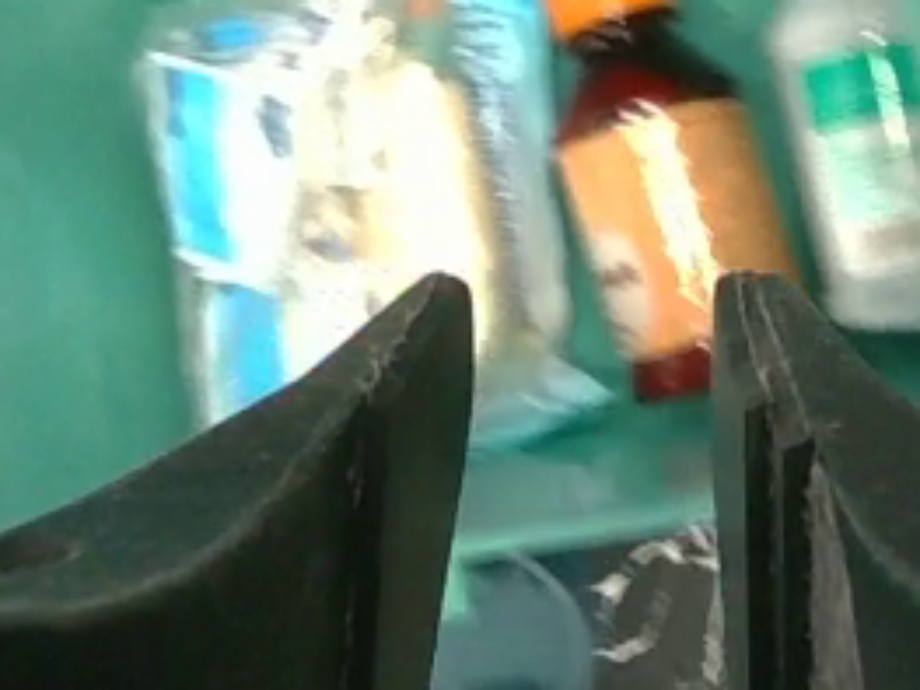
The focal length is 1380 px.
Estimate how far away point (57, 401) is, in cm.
29.8
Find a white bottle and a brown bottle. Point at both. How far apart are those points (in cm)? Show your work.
White bottle: pixel (876, 190), depth ≈ 27.1 cm
Brown bottle: pixel (666, 180), depth ≈ 28.9 cm
Difference across the image ≈ 4.1 cm
Depth difference = 28.9 - 27.1 = 1.8 cm
Distance = √(difference across the image² + depth difference²) = √(4.1² + 1.8²) = 4.5 cm
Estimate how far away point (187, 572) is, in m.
0.065
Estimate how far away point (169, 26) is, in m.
0.321
